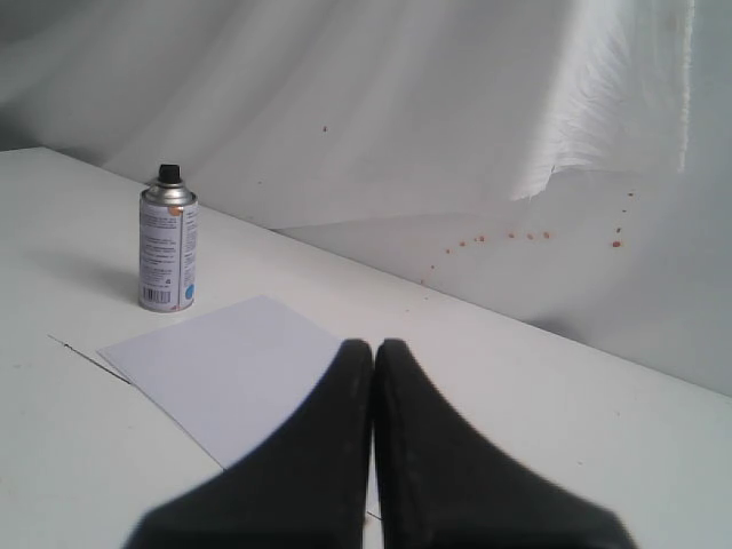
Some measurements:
Prompt: Is the spot at (78, 165) in front of the spot at (440, 88), as seen from the camera?
Response: No

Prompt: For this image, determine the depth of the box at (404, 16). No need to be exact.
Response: I can't spot any box.

Prompt: Checking: how far is the paper at (230, 371) from my camera right now? No need to be exact.
Response: The paper at (230, 371) lies at roughly 55 centimetres from the camera.

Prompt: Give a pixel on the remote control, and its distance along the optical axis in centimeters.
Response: This image doesn't seem to have a remote control in it.

Prompt: Work out whether the spot at (450, 491) or the spray can is the more distant one.
Response: In terms of distance to the camera, between the spot at (450, 491) and the spray can the larger belongs to the spray can.

